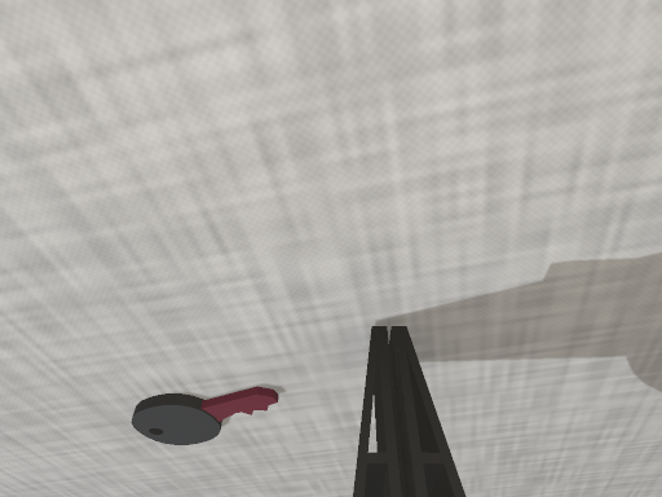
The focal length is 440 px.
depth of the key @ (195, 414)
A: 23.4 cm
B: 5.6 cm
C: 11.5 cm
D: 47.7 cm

C

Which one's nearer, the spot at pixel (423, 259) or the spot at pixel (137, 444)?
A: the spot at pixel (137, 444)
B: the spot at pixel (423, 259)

B

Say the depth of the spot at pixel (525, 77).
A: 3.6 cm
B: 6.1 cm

B

